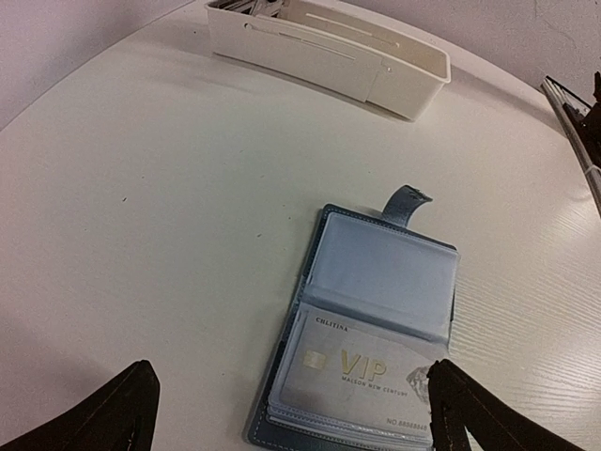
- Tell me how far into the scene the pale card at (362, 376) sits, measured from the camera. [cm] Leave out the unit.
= 15.6
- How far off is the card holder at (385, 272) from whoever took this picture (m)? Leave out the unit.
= 0.198
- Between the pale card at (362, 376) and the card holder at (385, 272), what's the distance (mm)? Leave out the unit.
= 69
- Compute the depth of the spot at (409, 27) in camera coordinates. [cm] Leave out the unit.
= 52.6
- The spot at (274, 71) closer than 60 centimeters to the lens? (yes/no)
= Yes
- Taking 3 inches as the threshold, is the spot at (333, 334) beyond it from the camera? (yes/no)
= Yes
